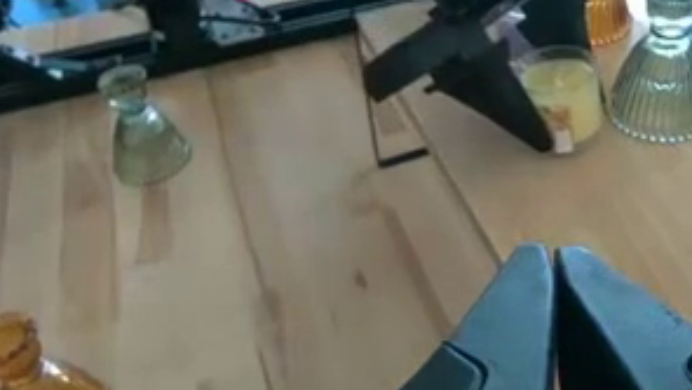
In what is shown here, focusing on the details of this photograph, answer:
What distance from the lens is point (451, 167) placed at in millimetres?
438

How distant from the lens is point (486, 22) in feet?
1.29

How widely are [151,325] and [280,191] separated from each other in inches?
6.08

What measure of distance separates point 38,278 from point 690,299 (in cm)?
48.9

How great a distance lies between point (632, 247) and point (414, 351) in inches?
7.86

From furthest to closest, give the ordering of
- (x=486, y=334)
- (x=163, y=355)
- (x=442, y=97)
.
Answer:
(x=163, y=355) → (x=442, y=97) → (x=486, y=334)

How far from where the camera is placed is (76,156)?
746 mm

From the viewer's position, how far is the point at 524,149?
0.44 metres

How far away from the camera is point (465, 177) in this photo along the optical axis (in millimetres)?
431

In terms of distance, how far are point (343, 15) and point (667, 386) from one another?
0.82m

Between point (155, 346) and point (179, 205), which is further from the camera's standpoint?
point (179, 205)

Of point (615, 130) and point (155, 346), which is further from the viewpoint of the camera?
point (155, 346)

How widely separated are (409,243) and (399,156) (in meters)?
0.11

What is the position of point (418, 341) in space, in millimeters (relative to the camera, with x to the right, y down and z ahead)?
(52, 101, 530)

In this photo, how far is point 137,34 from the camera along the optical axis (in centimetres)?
86.1

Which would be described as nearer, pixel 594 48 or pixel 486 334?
pixel 486 334

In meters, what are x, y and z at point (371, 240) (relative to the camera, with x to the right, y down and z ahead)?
(0.023, 0.036, 0.611)

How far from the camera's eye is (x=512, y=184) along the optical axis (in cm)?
42.0

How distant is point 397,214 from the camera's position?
62.7 cm

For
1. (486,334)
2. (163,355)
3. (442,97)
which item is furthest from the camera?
(163,355)

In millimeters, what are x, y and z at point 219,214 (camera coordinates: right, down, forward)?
(-100, 16, 658)

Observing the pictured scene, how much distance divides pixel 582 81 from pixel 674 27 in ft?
0.20

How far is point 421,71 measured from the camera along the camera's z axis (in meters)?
0.37
